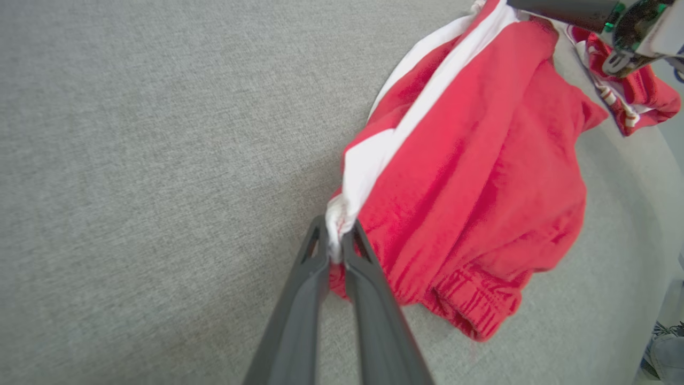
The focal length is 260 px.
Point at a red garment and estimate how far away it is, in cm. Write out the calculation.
Position in the image: (471, 215)
Edge pixels: (420, 121), (573, 241)
Size in pixels = √((573 - 420)² + (241 - 121)²) = 194 px
Actual size ≈ 10.7 cm
Distance from the camera = focal length · actual size / size in pixels = 260 · 10.7 / 194 = 14.3 cm
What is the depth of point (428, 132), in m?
0.14
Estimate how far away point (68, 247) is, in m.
0.10
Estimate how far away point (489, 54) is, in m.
0.17
